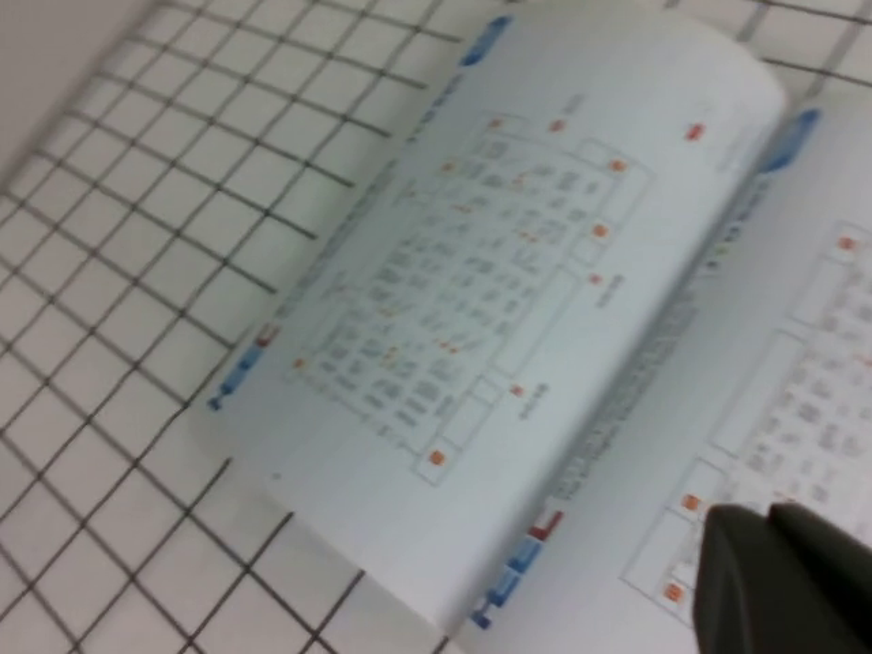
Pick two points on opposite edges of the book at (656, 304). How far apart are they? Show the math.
Real span ≈ 30.4 cm
Edge pixels: (419, 612), (815, 100)
Span in pixels = √((815 − 419)² + (612 − 100)²) = 647 px
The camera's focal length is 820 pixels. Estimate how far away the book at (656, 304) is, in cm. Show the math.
Depth = focal length × real span ÷ span in pixels = 820 × 30.4 ÷ 647 = 38.5 cm
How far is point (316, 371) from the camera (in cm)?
42.0
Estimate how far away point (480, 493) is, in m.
0.36
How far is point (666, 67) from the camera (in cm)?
42.6
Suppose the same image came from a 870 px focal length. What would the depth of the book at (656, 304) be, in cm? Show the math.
Depth = focal length × real span ÷ span in pixels = 870 × 30.4 ÷ 647 = 40.9 cm
